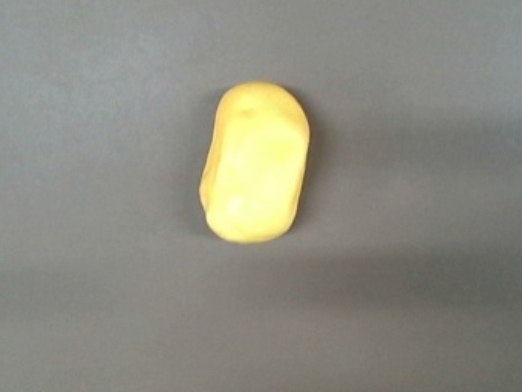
the potato broader than 5in
Yes or no? No.
Camera-to-potato range? Depth: 12.4in.
How long is the potato, as best you can tell? Probably 3.5in.
